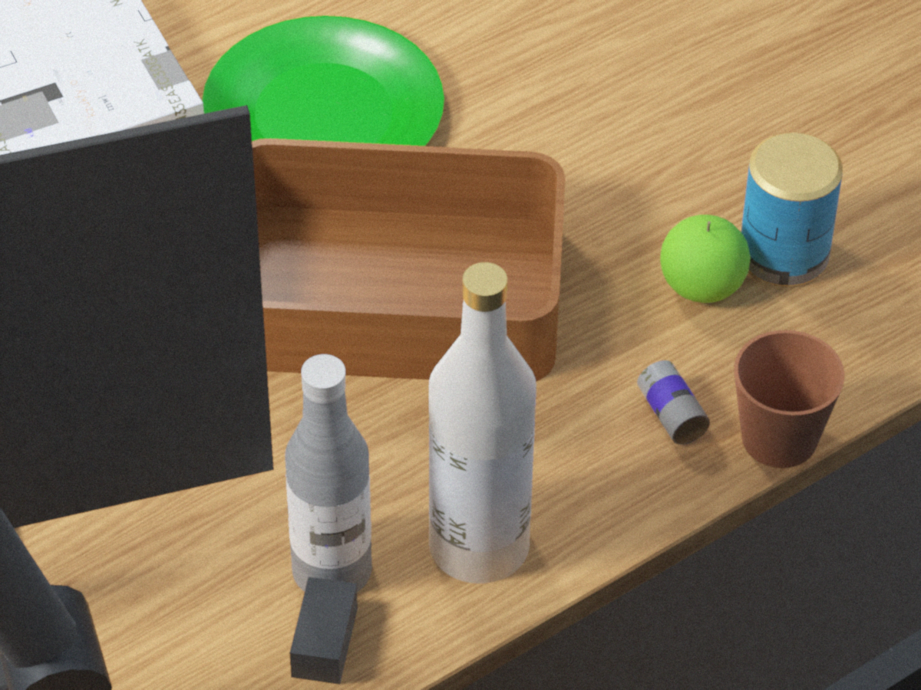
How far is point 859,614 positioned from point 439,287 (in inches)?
32.43

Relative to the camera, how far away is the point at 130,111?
2429 millimetres

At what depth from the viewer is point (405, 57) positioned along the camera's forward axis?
252.8 centimetres

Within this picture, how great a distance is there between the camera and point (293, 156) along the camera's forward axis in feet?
7.813

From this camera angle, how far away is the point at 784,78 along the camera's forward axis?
8.321 feet

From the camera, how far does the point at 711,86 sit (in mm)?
2529

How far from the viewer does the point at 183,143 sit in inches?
73.46

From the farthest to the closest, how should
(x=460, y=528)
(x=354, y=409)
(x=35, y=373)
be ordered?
(x=354, y=409)
(x=460, y=528)
(x=35, y=373)

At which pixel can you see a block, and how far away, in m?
(323, 630), 2.120 m

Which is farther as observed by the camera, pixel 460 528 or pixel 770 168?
pixel 770 168

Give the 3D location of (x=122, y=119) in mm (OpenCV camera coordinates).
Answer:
(-280, -187, 2424)

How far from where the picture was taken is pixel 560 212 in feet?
7.632

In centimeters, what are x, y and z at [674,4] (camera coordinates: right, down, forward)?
(18.9, -30.2, 259.5)

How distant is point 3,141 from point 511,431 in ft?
1.921

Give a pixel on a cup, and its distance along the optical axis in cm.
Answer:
(786, 395), 228.3 cm

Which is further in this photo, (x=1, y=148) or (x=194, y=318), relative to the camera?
(x=1, y=148)

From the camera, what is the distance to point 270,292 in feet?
7.771

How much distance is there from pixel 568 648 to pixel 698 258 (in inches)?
29.69

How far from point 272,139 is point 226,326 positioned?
0.396 metres
